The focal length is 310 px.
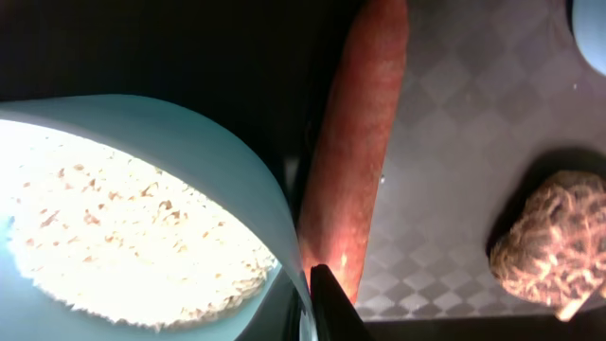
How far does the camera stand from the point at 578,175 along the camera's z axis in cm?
10.3

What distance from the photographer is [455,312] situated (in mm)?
160

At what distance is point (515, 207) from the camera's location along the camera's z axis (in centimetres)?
12.3

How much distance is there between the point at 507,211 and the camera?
124 mm

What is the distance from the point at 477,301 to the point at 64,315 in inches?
7.23

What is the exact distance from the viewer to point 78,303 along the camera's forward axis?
116 mm

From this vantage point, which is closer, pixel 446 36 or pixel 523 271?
pixel 446 36

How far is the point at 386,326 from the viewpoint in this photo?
0.16 m

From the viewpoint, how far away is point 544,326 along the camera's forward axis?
161mm

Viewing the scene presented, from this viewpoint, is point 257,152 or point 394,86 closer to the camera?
point 394,86

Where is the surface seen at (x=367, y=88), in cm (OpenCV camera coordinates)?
(1.7, -2.2, 8.3)

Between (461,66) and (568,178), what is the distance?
5.4 cm

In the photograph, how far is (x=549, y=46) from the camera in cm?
9.0

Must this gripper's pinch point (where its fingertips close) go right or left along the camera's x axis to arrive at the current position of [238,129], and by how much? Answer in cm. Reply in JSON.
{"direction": "left", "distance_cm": 2.2}

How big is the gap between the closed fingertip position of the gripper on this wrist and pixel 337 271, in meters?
0.01

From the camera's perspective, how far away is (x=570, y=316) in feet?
0.53

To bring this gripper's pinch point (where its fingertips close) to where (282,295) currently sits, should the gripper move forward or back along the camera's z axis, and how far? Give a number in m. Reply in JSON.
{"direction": "back", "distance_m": 0.024}

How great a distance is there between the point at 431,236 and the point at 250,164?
0.278 feet

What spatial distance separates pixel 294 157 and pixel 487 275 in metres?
0.11

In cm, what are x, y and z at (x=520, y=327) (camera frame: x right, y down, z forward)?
(11.4, 8.3, 16.1)

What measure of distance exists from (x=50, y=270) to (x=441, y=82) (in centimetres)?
15.1

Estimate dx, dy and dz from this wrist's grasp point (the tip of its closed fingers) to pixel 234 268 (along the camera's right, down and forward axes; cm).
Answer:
(-2.5, 0.2, 1.7)

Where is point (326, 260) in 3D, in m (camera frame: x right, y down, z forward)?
(0.007, 0.028, 0.098)

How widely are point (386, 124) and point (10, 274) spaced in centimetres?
14.0
